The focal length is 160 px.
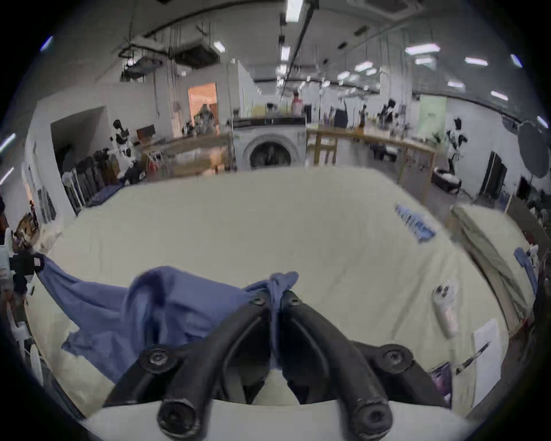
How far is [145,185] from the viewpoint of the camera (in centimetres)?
83.2

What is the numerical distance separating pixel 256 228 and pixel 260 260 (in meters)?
0.11

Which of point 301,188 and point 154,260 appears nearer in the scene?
point 154,260

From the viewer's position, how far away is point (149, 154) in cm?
324.8

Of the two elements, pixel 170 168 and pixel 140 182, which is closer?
pixel 170 168

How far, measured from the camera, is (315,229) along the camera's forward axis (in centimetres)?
43.1

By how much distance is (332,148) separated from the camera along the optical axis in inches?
83.03

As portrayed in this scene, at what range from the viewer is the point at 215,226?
1.497 feet

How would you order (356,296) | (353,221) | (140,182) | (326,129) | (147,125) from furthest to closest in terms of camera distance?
(147,125) > (140,182) > (326,129) > (353,221) > (356,296)

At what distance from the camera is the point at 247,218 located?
0.48 metres

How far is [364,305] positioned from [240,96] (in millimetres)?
6503

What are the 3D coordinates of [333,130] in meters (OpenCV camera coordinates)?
(0.475, -0.744, 1.160)

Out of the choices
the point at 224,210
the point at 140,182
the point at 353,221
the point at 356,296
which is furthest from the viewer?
the point at 140,182

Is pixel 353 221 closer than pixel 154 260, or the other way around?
pixel 154 260

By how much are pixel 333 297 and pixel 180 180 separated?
36.91 inches

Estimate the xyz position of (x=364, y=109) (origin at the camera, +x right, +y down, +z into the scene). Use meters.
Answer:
(3.341, -4.130, 4.574)

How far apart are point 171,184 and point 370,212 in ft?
3.14

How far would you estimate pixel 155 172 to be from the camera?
3.22 metres

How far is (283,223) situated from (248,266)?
0.17 meters

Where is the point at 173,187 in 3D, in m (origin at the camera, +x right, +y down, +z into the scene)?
(-0.538, -0.177, 0.742)

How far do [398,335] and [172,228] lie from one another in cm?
63.9

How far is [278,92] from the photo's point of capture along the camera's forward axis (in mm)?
5755

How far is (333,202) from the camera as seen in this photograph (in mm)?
539
